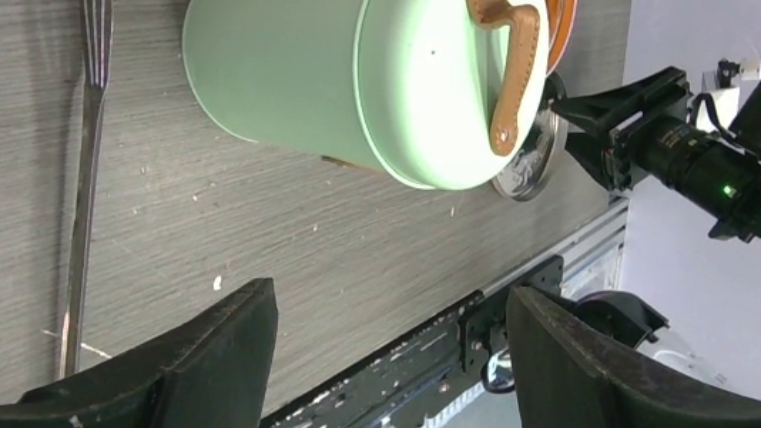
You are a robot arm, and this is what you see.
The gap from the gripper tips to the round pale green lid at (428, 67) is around 92 mm.
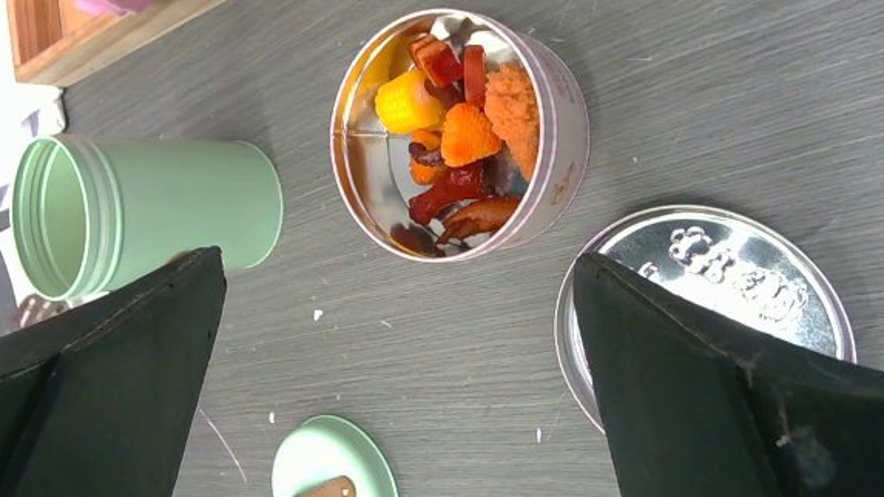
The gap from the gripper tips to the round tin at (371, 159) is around 240 mm.
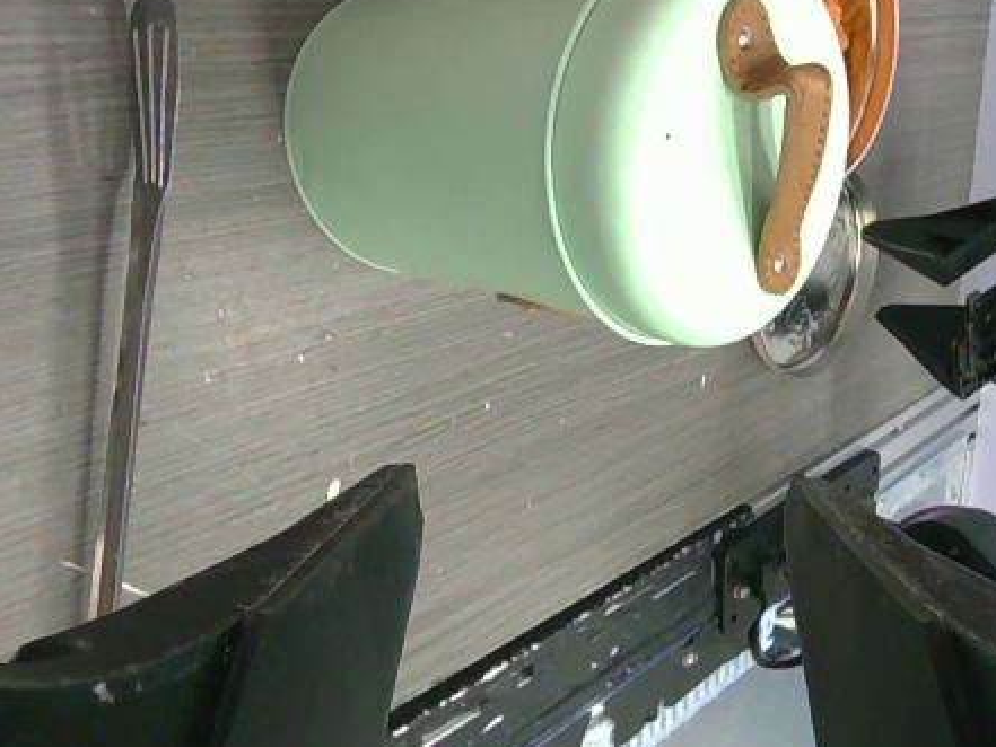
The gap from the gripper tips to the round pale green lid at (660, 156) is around 93 mm.
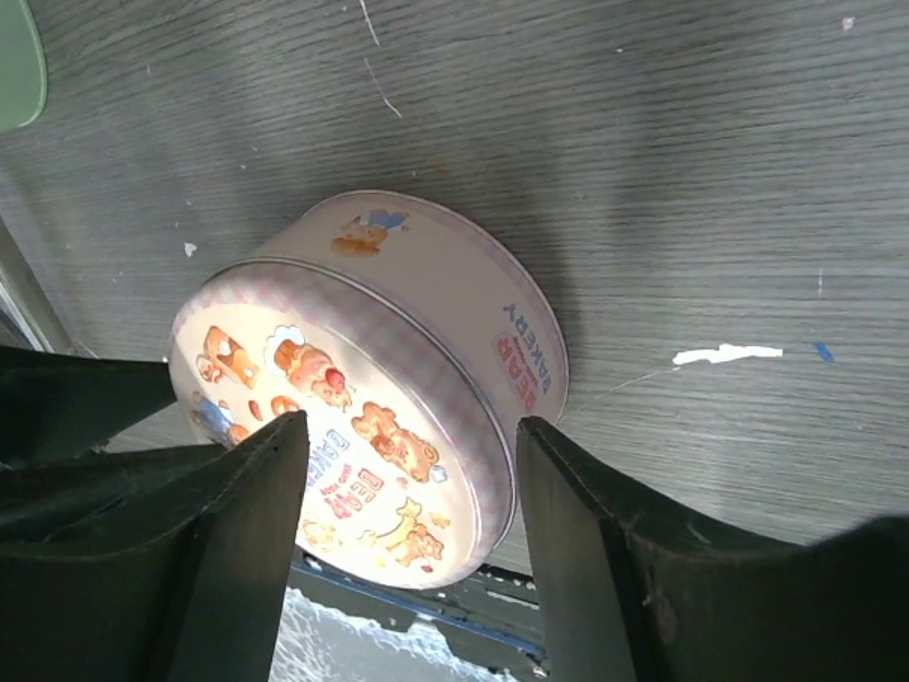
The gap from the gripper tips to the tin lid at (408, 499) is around 47 mm.
